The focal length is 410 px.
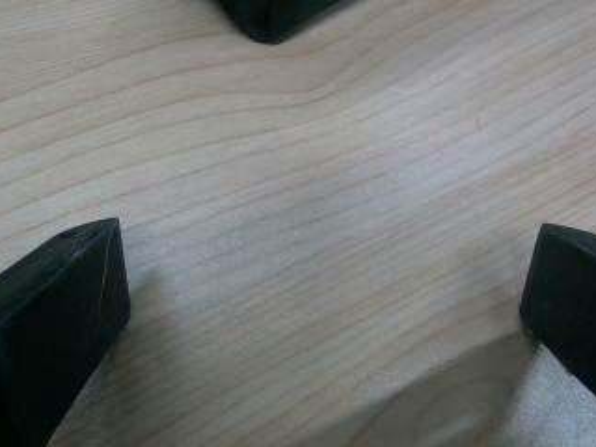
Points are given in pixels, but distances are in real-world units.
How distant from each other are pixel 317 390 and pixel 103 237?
55 millimetres

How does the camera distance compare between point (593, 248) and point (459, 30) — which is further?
point (459, 30)

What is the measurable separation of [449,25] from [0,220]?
15.0 centimetres

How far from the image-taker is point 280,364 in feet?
0.30

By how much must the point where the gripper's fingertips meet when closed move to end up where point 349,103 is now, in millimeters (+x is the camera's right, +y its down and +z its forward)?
(9, -44, 9)

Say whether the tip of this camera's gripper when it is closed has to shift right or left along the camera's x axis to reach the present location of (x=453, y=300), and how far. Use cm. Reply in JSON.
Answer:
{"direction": "right", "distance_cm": 3.1}

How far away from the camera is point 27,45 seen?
13.0 centimetres

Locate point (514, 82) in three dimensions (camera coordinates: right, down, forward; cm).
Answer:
(6.8, -4.4, 12.8)

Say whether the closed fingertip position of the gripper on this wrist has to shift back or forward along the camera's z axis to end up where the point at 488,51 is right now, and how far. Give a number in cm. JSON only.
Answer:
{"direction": "forward", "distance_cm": 2.0}

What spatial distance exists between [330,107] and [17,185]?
9.1cm

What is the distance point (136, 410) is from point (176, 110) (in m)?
0.08

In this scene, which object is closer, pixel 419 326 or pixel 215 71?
pixel 419 326

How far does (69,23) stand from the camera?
134mm

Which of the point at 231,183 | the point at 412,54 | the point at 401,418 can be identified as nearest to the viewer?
the point at 401,418

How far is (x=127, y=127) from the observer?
0.384ft

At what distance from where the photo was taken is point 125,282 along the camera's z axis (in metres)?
0.09

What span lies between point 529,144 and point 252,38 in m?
0.09

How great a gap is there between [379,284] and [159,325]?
53 millimetres

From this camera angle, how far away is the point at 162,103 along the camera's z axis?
12.1cm

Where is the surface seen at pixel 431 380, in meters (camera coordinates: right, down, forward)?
(0.030, 0.035, 0.090)

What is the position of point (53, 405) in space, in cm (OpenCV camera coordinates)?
(-3.9, 2.9, 6.2)

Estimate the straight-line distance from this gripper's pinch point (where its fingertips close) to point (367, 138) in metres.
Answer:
0.04

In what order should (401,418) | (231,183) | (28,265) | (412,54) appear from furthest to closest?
(412,54), (231,183), (401,418), (28,265)

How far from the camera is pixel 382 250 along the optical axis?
0.10 metres

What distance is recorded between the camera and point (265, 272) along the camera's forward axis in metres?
0.10

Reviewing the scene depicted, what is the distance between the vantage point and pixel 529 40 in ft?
0.45

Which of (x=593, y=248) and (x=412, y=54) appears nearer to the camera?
(x=593, y=248)
